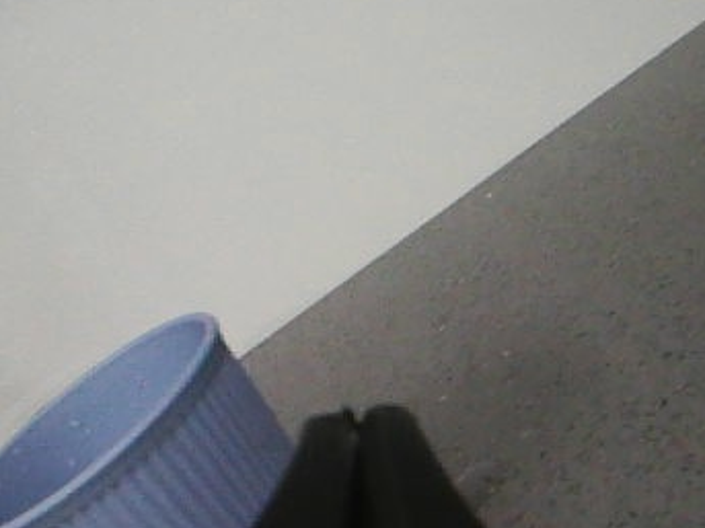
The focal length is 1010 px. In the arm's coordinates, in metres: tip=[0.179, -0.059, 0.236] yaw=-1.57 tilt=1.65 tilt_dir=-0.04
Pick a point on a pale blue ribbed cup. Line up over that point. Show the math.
Pale blue ribbed cup: pixel (109, 510)
Going straight down, the gripper lands: below the image
Offset right in the image ≈ -0.088 m
Offset up in the image ≈ 0.104 m
Image right, in the arm's axes = (cos(yaw), sin(yaw)) = (cos(-1.57), sin(-1.57)) = (0.001, -1.000)
Image up, in the arm's axes = (-sin(yaw), cos(yaw)) = (1.000, 0.001)
Move = offset right * image right + offset up * image up = -0.088 * (0.001, -1.000) + 0.104 * (1.000, 0.001) = (0.104, 0.088) m
Goal = tip + move = (0.179, -0.059) + (0.104, 0.088) = (0.283, 0.029) m
Distance to move = sqrt(0.104^2 + 0.088^2) = 0.136 m
Lined up before moving (within 0.02 m)? 0.136 >= 0.02, so no
